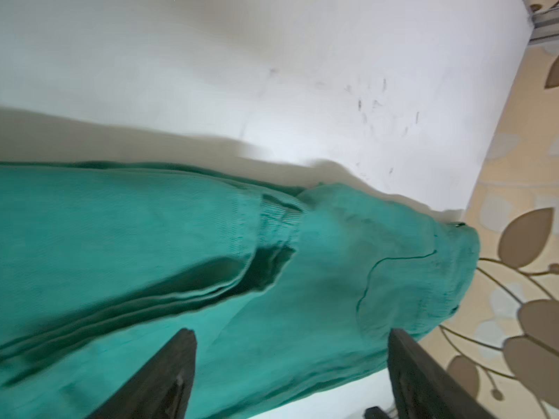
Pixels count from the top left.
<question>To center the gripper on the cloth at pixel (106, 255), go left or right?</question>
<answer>Easy: left.</answer>
